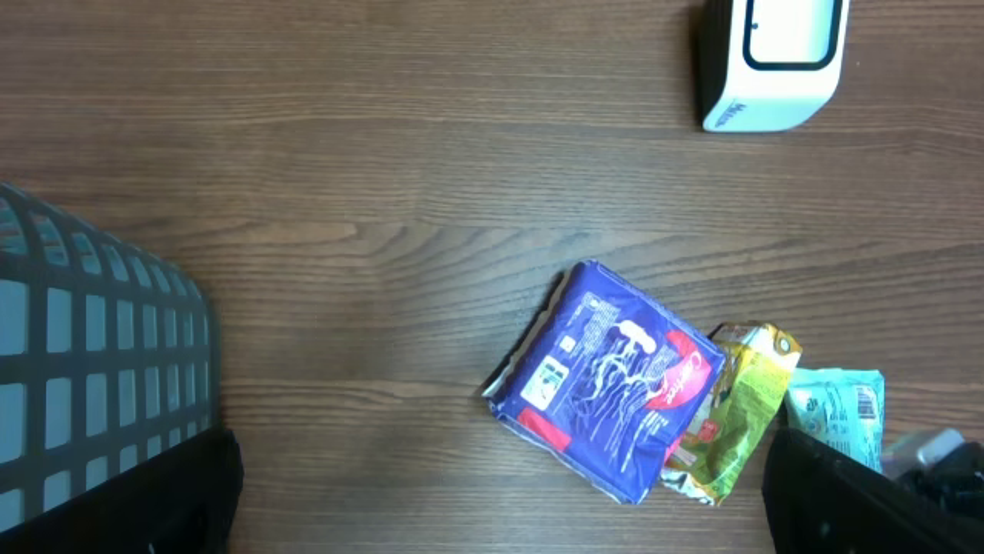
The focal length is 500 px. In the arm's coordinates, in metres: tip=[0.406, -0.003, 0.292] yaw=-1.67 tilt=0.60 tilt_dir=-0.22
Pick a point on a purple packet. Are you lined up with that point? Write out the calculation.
Purple packet: pixel (595, 393)
Going straight down, the gripper lands at: (462, 373)
Offset right in the picture ≈ 0.089 m
Offset up in the picture ≈ -0.010 m
Picture right, in the arm's axes = (cos(yaw), sin(yaw)) = (cos(-1.67), sin(-1.67)) = (-0.099, -0.995)
Picture up, in the arm's axes = (-sin(yaw), cos(yaw)) = (0.995, -0.099)
Move = offset right × picture right + offset up × picture up = 0.089 × (-0.099, -0.995) + (-0.010) × (0.995, -0.099) = (-0.019, -0.088) m
Target = tip + move = (0.406, -0.003) + (-0.019, -0.088) = (0.387, -0.091) m
Distance to move = √((-0.019)² + (-0.088)²) = 0.090 m
Lined up (within 0.02 m)? 0.090 ≥ 0.02, so no
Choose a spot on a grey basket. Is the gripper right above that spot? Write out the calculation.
Grey basket: pixel (108, 322)
Going straight down, the gripper lands at: (462, 373)
Offset right in the picture ≈ -0.170 m
Offset up in the picture ≈ 0.030 m
Picture right, in the arm's axes = (cos(yaw), sin(yaw)) = (cos(-1.67), sin(-1.67)) = (-0.099, -0.995)
Picture up, in the arm's axes = (-sin(yaw), cos(yaw)) = (0.995, -0.099)
Move = offset right × picture right + offset up × picture up = -0.170 × (-0.099, -0.995) + 0.030 × (0.995, -0.099) = (0.047, 0.166) m
Target = tip + move = (0.406, -0.003) + (0.047, 0.166) = (0.453, 0.163) m
Distance to move = √(0.047² + 0.166²) = 0.173 m
Lined up (within 0.02 m)? 0.173 ≥ 0.02, so no
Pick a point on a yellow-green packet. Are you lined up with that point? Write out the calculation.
Yellow-green packet: pixel (763, 351)
Going straight down, the gripper lands at: (462, 373)
Offset right in the picture ≈ 0.216 m
Offset up in the picture ≈ 0.019 m
Picture right, in the arm's axes = (cos(yaw), sin(yaw)) = (cos(-1.67), sin(-1.67)) = (-0.099, -0.995)
Picture up, in the arm's axes = (-sin(yaw), cos(yaw)) = (0.995, -0.099)
Move = offset right × picture right + offset up × picture up = 0.216 × (-0.099, -0.995) + 0.019 × (0.995, -0.099) = (-0.002, -0.217) m
Target = tip + move = (0.406, -0.003) + (-0.002, -0.217) = (0.404, -0.220) m
Distance to move = √((-0.002)² + (-0.217)²) = 0.217 m
Lined up (within 0.02 m)? 0.217 ≥ 0.02, so no
